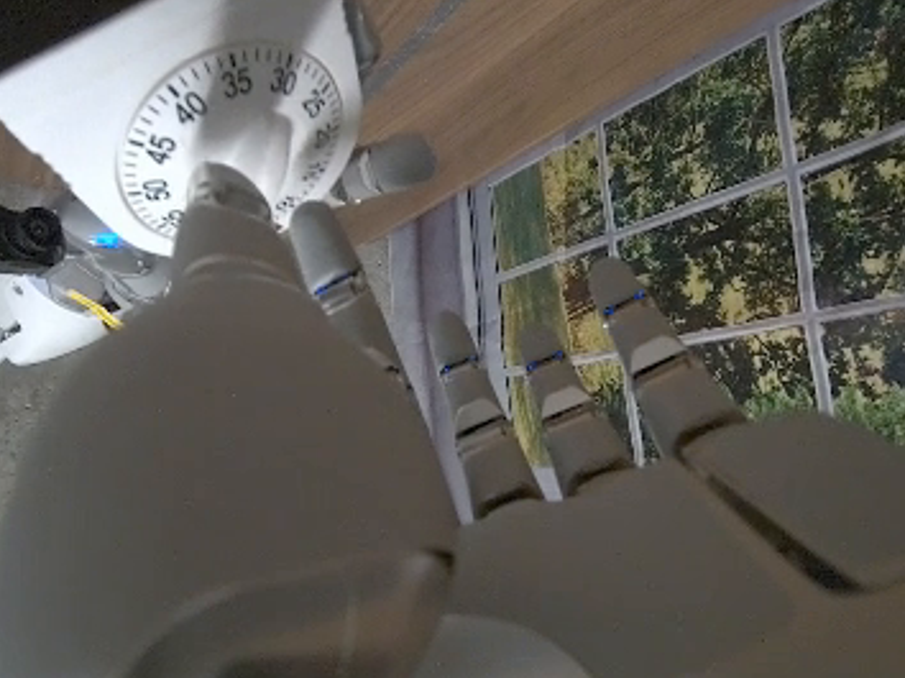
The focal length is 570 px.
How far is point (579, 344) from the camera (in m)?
0.73
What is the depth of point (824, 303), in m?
0.53
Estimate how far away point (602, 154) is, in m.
0.70
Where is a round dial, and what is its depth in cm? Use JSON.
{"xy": [246, 108], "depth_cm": 14.8}
